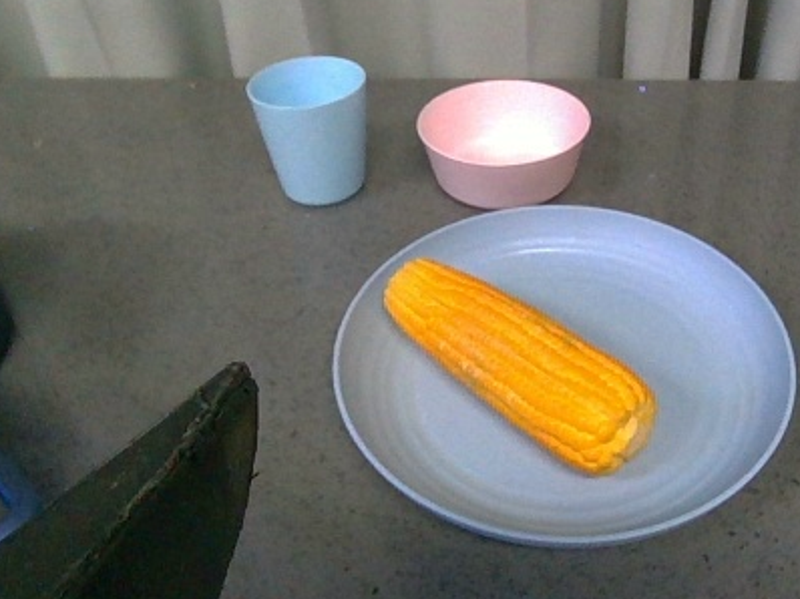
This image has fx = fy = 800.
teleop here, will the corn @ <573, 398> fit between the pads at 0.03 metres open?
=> No.
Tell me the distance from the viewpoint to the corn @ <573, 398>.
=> The camera is 0.350 metres from the corn @ <573, 398>.
